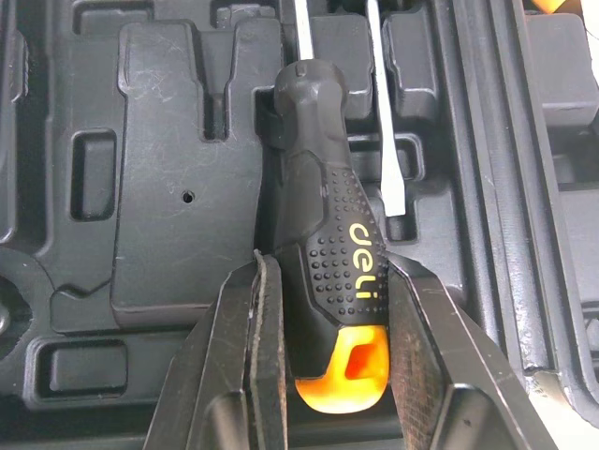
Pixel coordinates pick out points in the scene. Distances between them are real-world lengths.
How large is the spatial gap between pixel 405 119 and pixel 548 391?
8.6 centimetres

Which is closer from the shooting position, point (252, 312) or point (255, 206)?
point (252, 312)

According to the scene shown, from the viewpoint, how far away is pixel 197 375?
0.06 metres

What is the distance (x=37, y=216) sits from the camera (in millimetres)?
114

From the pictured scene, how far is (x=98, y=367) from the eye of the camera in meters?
0.11

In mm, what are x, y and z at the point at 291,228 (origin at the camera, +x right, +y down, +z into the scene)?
(-2, 1, 82)

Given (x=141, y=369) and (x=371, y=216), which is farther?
(x=141, y=369)

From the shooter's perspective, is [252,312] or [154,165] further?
[154,165]

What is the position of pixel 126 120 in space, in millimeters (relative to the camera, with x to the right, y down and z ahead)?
(-53, -32, 111)

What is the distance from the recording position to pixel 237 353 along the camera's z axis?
58 millimetres

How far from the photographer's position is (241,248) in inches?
4.18

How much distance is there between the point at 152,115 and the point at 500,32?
110mm

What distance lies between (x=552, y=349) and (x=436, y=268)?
3.5cm

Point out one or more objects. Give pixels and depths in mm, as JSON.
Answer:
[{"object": "screwdriver", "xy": [318, 169], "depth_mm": 83}]

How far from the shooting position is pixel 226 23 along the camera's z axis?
0.13 meters

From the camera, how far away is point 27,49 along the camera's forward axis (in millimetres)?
118

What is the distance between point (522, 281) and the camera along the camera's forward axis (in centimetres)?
9.9
